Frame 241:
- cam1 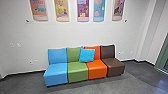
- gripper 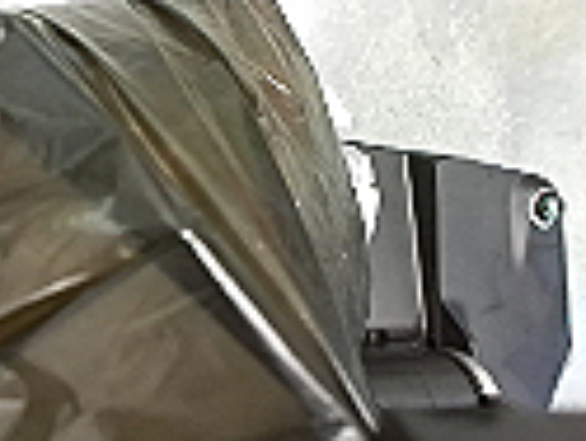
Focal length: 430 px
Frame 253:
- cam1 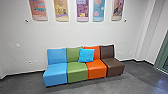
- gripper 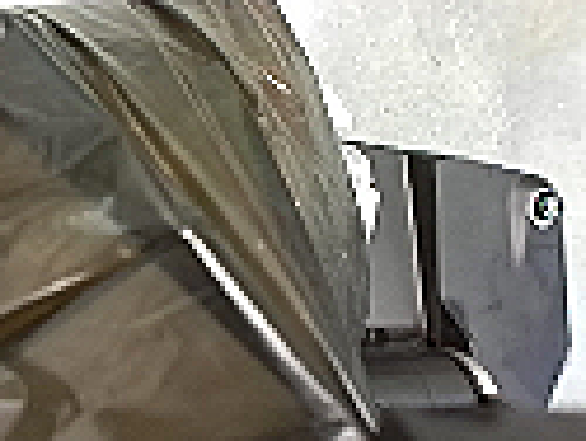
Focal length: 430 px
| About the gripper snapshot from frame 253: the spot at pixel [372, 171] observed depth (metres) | 0.60 |
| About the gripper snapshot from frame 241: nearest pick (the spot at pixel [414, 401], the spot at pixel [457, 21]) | spot at pixel [414, 401] |
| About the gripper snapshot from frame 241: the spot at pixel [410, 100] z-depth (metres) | 0.92 |
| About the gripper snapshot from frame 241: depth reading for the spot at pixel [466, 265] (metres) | 0.58 |
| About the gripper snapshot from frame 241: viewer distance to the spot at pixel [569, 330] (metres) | 0.64 |
